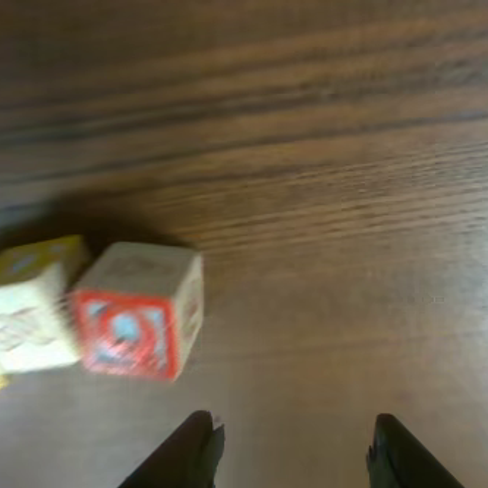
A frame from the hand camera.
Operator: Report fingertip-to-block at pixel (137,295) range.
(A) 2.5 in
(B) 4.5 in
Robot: A
